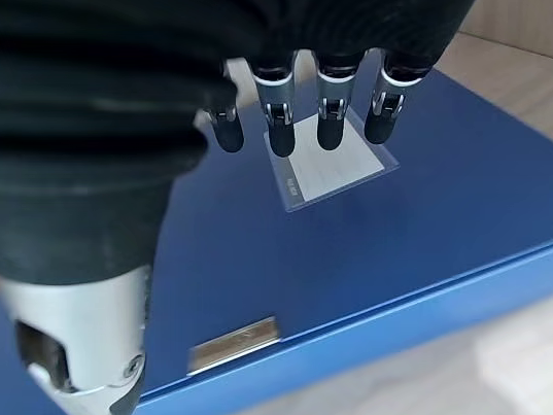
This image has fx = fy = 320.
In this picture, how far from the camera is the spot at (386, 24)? 0.072 m
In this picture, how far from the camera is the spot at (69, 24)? 0.041 m
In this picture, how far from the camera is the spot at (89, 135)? 0.044 m
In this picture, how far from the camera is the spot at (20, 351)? 0.065 m
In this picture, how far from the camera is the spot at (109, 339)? 0.065 m
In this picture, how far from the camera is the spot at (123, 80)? 0.045 m
